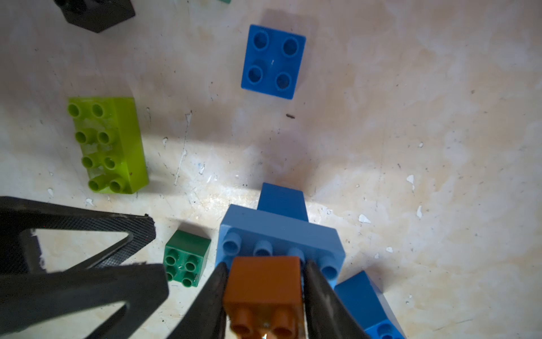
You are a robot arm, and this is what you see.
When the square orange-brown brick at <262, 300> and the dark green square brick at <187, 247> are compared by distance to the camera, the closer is the square orange-brown brick.
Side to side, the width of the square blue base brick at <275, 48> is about 3 cm.
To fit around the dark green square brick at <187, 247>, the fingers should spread 3 cm.
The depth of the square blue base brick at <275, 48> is 11 cm.
